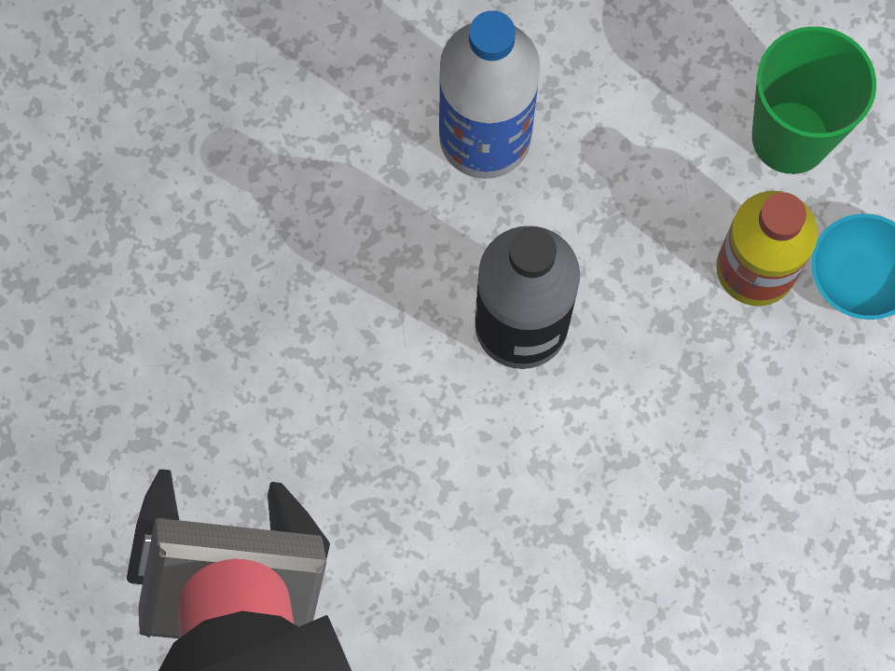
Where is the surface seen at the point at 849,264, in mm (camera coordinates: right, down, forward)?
(291, -52, 1502)

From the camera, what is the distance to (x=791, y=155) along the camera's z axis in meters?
1.473

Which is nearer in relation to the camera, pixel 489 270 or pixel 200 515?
pixel 489 270

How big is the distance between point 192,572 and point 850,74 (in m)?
0.665

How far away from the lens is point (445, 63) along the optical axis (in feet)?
4.588

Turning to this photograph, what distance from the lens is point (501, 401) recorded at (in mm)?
1477

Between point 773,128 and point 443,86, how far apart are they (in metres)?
0.232

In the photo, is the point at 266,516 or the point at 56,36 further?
the point at 56,36

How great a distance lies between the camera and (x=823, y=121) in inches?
60.23

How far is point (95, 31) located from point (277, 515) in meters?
0.567

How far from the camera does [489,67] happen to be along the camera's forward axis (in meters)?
1.369

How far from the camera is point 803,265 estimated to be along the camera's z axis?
142.9 cm

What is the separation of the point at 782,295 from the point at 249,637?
657mm

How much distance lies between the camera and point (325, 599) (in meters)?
1.439

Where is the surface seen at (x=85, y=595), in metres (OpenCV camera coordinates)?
(-0.251, 0.180, 1.439)

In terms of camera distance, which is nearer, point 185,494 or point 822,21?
point 185,494

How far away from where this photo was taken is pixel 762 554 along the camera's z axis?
145.0 centimetres
